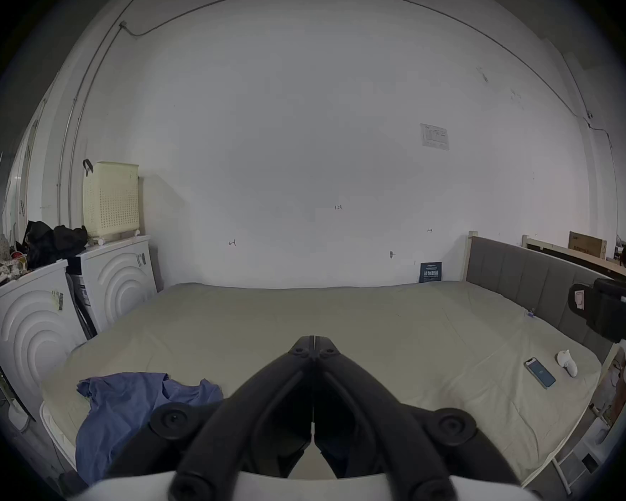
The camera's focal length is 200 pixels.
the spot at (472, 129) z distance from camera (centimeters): 102.1
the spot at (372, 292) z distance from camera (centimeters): 108.0
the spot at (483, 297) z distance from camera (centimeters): 81.9
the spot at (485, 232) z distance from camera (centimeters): 116.8
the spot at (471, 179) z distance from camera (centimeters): 109.8
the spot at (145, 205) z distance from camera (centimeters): 111.5
